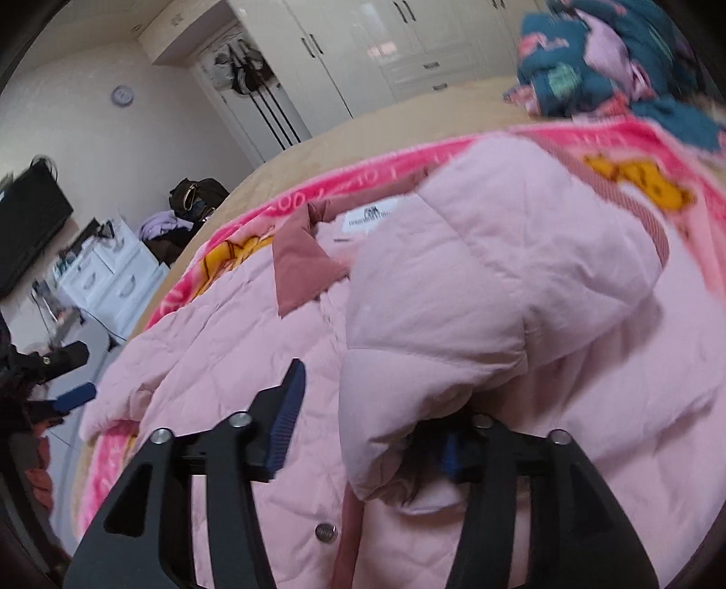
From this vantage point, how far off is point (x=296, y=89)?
181.9 centimeters.
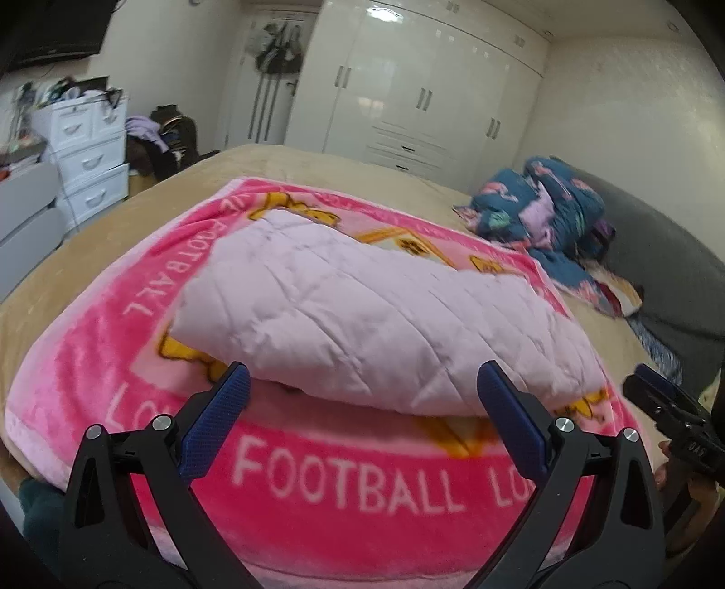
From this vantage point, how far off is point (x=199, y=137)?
236.9 centimeters.
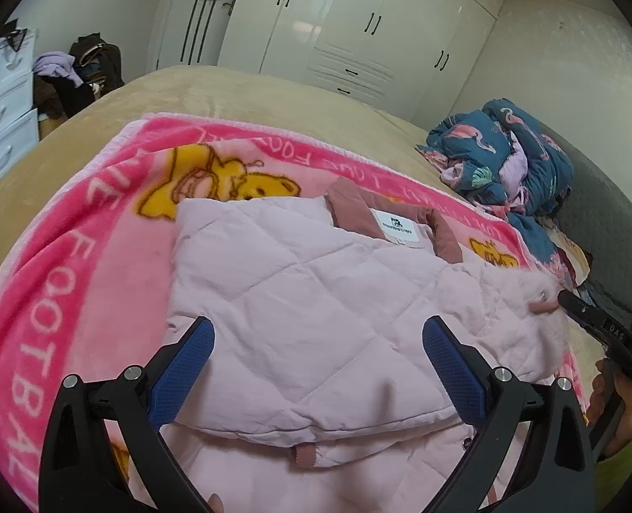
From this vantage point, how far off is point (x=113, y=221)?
22.1 centimeters.
